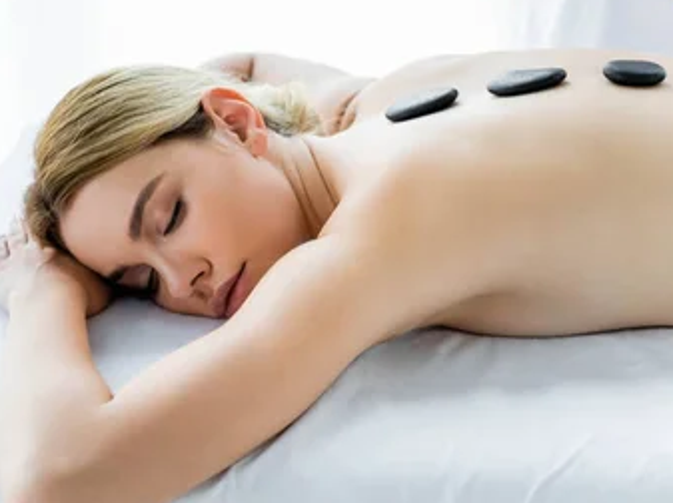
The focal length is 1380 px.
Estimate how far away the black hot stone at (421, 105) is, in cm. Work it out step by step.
Endpoints: (385, 117), (458, 96)
Physical size ≈ 7.7 cm
Size in the image = sqrt((458 - 385)^2 + (117 - 96)^2) = 76 px
Distance from the camera = focal length * physical size / size in the image = 1380 * 7.7 / 76 = 139.8 cm
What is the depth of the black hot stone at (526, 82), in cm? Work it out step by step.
Endpoints: (486, 88), (566, 75)
Physical size ≈ 8.2 cm
Size in the image = sqrt((566 - 486)^2 + (88 - 75)^2) = 81 px
Distance from the camera = focal length * physical size / size in the image = 1380 * 8.2 / 81 = 139.7 cm
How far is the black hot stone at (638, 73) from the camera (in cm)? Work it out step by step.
Endpoints: (603, 73), (666, 73)
Physical size ≈ 6.4 cm
Size in the image = 666 - 603 = 63 px
Distance from the camera = focal length * physical size / size in the image = 1380 * 6.4 / 63 = 140.2 cm
